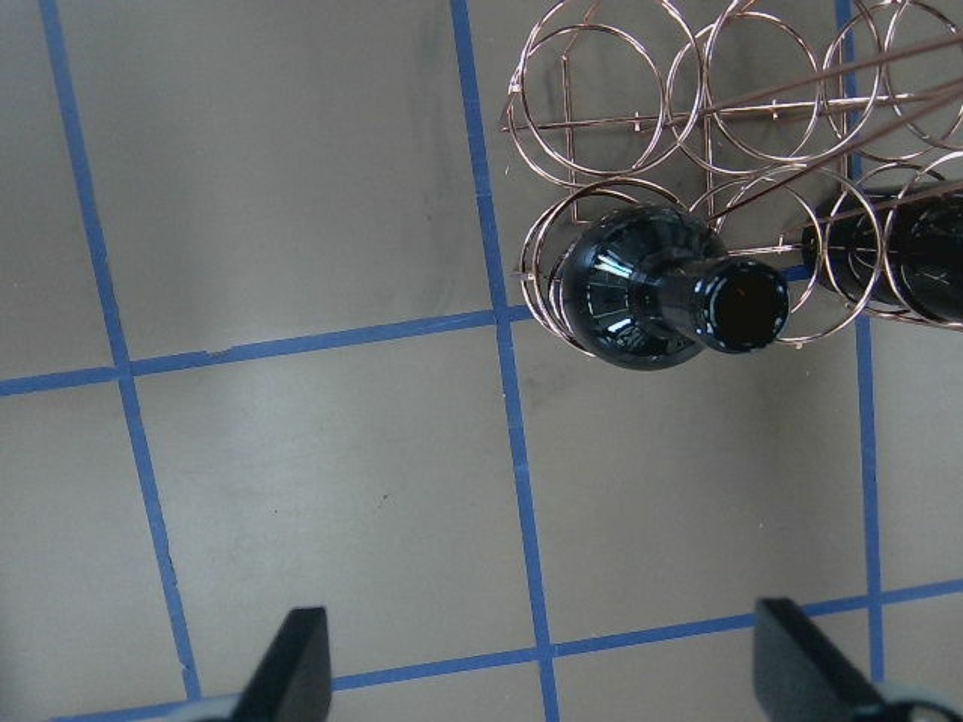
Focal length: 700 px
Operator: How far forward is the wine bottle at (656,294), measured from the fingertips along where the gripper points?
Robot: Around 9.4 cm.
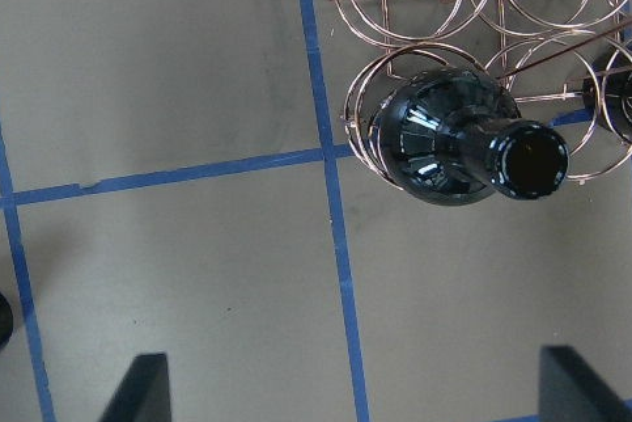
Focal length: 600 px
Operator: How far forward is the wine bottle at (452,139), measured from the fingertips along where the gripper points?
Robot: Around 11.4 cm.
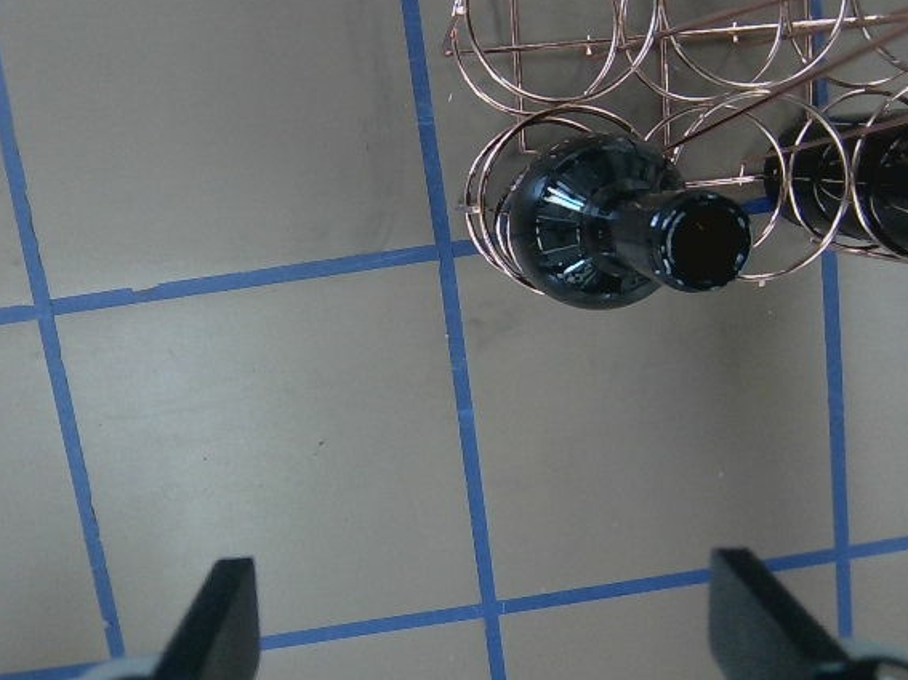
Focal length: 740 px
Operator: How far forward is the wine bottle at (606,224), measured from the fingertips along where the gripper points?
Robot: Around 10.0 cm.
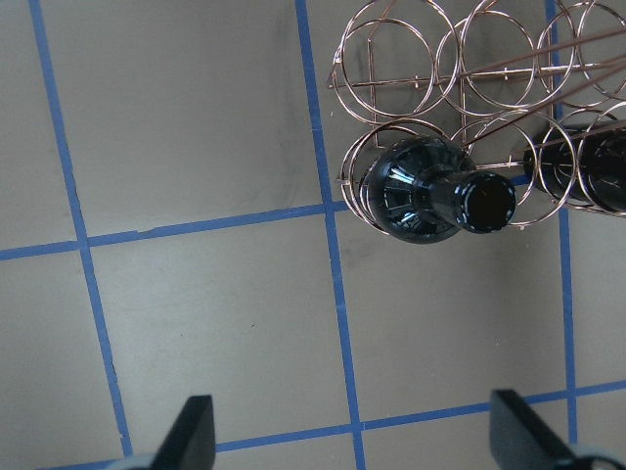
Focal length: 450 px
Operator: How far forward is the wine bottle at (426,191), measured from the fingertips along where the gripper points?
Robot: Around 10.4 cm.
